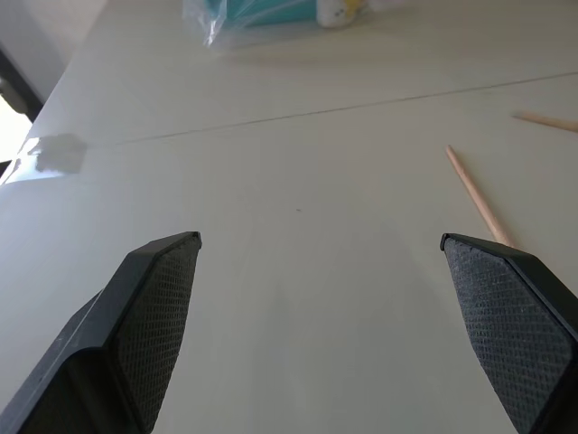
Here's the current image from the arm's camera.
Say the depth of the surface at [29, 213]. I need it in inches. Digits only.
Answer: 11.1
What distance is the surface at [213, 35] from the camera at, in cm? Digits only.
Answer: 42.1
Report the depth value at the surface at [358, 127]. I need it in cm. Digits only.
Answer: 29.4
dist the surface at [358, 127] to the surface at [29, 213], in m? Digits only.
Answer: 0.273
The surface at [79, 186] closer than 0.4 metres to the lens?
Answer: Yes
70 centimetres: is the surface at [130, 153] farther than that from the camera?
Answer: No
